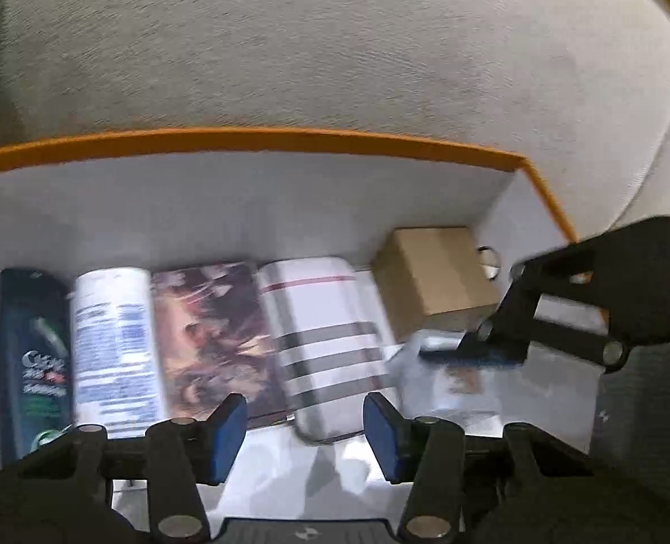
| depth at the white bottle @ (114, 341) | 17.7 cm |
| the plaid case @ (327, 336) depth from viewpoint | 21.8 cm |
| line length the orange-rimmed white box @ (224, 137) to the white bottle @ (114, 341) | 10.6 cm |
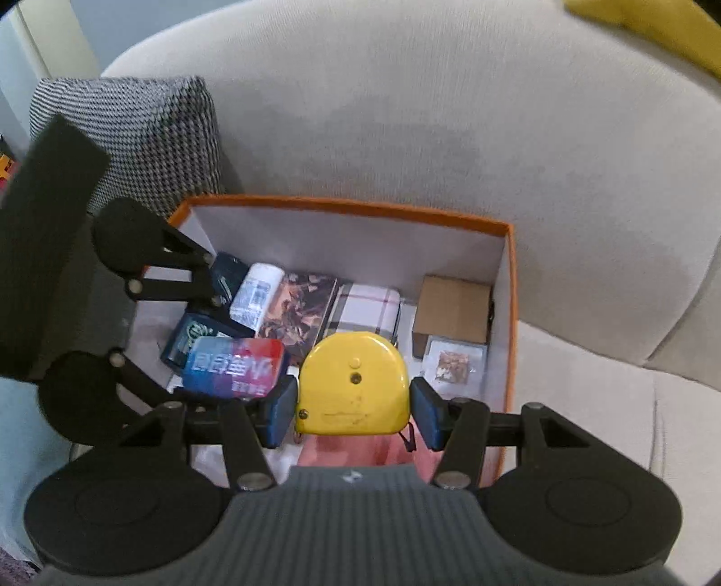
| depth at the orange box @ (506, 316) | 19.7 cm |
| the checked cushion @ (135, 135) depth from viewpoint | 24.7 cm |
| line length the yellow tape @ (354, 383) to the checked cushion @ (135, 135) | 30.8 cm |
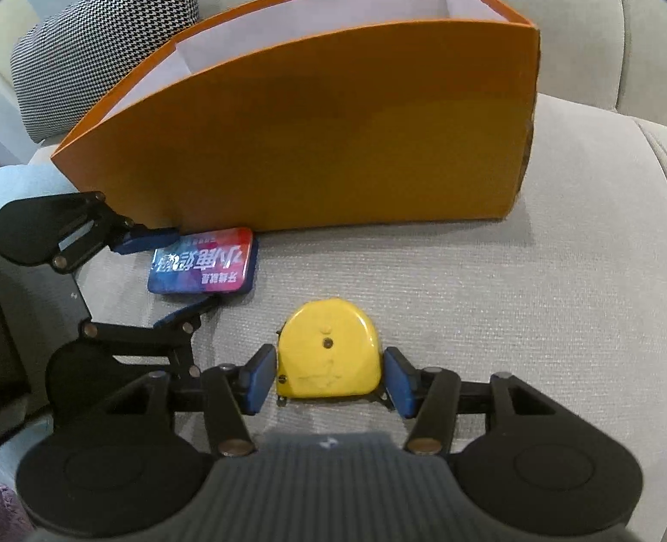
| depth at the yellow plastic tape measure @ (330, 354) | 13.5 cm |
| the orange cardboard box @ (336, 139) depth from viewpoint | 13.8 cm |
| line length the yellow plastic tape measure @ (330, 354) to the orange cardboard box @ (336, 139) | 9.3 cm |
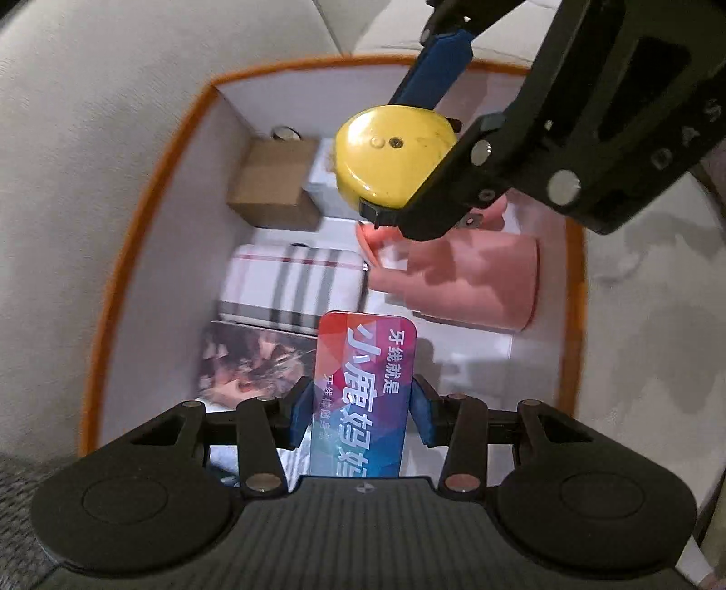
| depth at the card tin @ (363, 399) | 12.0 cm |
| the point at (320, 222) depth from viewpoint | 22.9 cm |
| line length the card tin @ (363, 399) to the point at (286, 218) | 15.0 cm |
